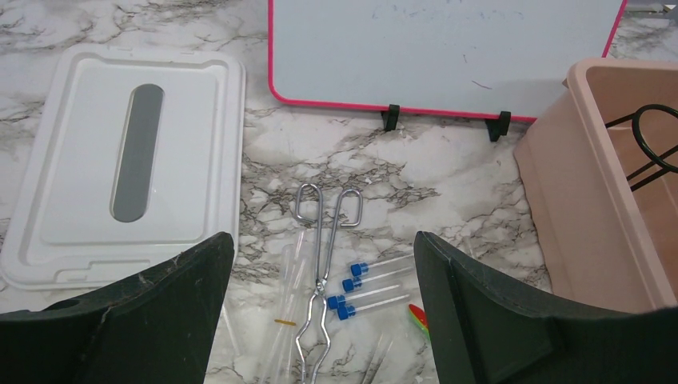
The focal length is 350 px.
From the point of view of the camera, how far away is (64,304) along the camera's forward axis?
7.9 centimetres

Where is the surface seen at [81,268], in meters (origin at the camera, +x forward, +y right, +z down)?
(0.327, -0.249, 0.069)

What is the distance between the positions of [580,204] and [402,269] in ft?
0.635

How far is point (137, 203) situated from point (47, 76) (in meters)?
0.213

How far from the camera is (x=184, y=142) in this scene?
38.8 centimetres

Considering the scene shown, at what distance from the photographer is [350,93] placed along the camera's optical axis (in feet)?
1.391

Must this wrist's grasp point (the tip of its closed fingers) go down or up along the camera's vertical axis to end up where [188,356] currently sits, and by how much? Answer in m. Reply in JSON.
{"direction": "down", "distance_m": 0.029}

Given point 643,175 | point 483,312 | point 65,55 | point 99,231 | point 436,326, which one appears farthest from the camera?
point 643,175

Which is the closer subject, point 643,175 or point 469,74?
point 469,74

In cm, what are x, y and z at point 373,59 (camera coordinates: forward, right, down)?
(41.0, 3.8, -16.2)

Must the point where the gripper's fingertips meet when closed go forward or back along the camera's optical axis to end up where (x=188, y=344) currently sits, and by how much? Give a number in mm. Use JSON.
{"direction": "back", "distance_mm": 47}

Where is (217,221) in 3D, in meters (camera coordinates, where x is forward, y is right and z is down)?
(0.364, -0.131, 0.026)

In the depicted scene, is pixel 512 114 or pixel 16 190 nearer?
pixel 16 190

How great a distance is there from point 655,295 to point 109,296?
1.184ft

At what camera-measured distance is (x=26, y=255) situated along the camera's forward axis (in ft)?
1.070

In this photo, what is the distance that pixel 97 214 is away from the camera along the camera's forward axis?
13.61 inches

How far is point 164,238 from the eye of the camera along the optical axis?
1.142ft

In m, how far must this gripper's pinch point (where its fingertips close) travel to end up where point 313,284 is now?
0.232

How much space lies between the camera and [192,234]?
355mm

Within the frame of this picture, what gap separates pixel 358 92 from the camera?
1.394 feet

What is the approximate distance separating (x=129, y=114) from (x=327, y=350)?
339 millimetres

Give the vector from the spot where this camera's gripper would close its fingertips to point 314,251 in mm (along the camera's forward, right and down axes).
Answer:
(231, -23, 42)

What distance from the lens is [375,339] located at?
358 mm

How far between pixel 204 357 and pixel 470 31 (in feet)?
1.413

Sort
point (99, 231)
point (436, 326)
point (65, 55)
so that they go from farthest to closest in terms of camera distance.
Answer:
point (65, 55)
point (99, 231)
point (436, 326)

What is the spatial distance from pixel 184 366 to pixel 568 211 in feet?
1.291

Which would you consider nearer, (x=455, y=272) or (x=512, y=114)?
(x=455, y=272)
